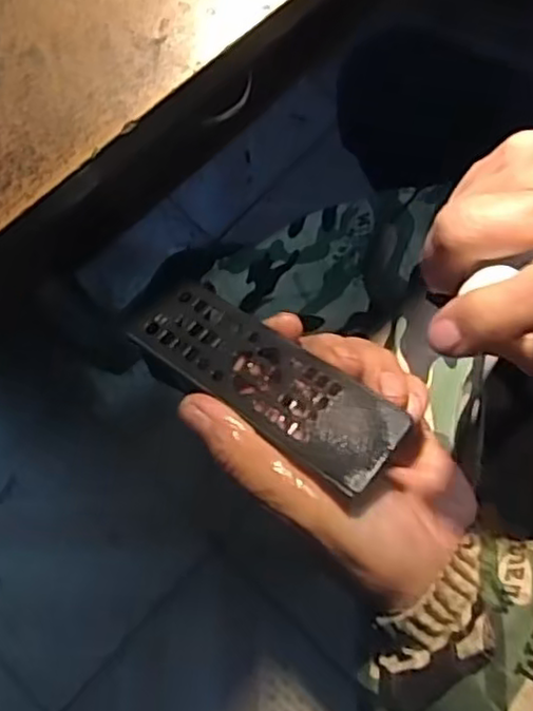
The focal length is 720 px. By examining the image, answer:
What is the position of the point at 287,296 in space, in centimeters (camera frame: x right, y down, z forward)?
(1.7, -5.0, 58.3)

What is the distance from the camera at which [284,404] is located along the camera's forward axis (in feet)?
0.962

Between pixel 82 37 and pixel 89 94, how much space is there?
24 mm

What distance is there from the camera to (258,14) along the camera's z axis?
26.3 cm

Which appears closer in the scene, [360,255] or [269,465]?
[269,465]

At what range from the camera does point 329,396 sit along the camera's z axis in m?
0.291

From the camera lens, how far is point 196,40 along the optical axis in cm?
26.1

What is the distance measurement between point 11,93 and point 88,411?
0.809 meters

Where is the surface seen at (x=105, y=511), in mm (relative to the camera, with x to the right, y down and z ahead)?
(-218, 203, 1030)

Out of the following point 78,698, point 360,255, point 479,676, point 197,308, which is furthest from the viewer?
point 78,698

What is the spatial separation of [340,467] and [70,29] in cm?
19.5

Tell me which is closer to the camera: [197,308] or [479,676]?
[479,676]

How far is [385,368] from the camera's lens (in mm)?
300

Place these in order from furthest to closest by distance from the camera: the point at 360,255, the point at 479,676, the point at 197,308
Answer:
the point at 360,255 > the point at 197,308 > the point at 479,676

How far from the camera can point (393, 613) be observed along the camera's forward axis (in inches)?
11.39

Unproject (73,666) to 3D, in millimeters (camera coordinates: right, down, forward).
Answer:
(-240, 379, 981)

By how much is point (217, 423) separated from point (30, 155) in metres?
0.125

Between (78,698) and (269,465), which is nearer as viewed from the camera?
(269,465)

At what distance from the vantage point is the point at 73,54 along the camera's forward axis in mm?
260

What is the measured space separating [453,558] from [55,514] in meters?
0.814

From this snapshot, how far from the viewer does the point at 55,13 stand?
0.860ft

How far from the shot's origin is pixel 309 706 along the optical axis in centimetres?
97.9

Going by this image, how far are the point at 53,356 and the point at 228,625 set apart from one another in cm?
42.8
